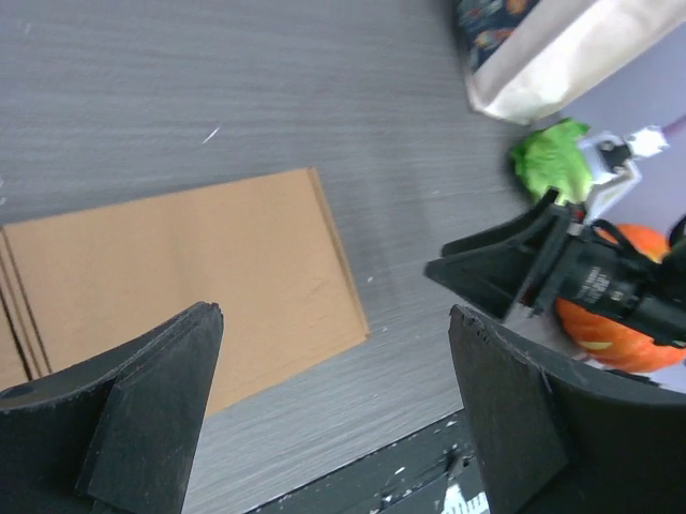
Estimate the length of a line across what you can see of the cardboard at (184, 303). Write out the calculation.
Actual size ≈ 26.7 cm
Edges: (23, 335), (350, 272)
Size in pixels = sqrt((350 - 23)^2 + (335 - 272)^2) = 333 px
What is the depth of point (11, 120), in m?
0.353
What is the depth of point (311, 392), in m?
0.446
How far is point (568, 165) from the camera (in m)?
0.631
